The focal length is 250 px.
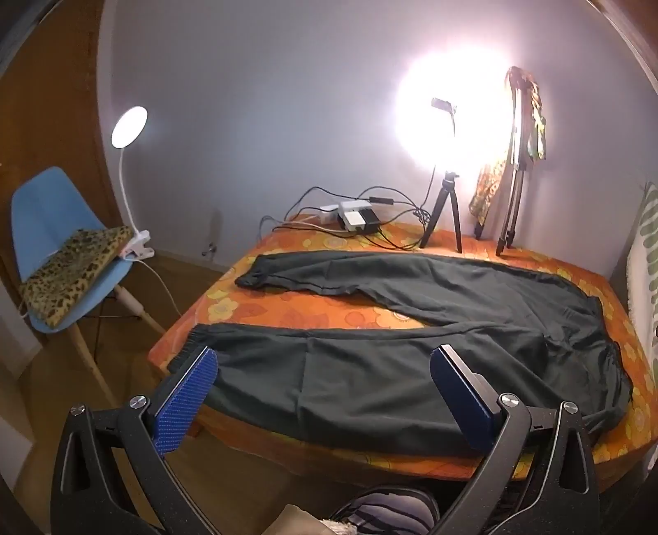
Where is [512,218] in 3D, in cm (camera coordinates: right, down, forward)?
(52.4, -15.0, 54.7)

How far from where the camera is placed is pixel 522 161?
428 mm

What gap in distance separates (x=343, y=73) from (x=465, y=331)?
0.67 m

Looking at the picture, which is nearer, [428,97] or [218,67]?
[428,97]

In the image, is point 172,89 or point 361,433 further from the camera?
point 172,89

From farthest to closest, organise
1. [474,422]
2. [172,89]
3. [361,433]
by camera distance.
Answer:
1. [172,89]
2. [361,433]
3. [474,422]

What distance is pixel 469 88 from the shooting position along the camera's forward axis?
418 mm

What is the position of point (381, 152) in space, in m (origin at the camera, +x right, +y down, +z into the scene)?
(0.156, -0.327, 0.619)

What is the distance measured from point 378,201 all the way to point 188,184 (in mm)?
810

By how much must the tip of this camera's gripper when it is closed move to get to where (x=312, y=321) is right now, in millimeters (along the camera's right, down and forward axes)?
(-19, 48, 292)

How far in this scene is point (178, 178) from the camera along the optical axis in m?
0.94

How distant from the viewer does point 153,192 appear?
105.6 cm

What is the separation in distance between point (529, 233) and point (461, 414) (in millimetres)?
759

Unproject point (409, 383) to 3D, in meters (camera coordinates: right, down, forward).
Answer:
(0.115, 0.148, 0.301)

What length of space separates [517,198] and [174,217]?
1.40 m

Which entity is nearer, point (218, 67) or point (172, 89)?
point (218, 67)

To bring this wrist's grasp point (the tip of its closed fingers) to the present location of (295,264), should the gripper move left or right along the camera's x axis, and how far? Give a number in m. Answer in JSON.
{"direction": "left", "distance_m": 0.059}

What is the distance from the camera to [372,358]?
13.41 inches

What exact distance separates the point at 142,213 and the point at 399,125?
4.717 ft

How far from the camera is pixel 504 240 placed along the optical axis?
1.722 feet

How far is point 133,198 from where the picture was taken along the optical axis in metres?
1.16

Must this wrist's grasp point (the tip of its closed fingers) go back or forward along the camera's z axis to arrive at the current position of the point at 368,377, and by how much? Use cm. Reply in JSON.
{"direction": "forward", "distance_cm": 18.6}

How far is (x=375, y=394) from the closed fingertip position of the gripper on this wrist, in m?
0.21

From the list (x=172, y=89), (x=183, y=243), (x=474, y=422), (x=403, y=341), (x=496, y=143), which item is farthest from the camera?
(x=183, y=243)

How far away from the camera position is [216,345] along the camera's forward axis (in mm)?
368

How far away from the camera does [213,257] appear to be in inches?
45.07

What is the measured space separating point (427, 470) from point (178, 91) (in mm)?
1259
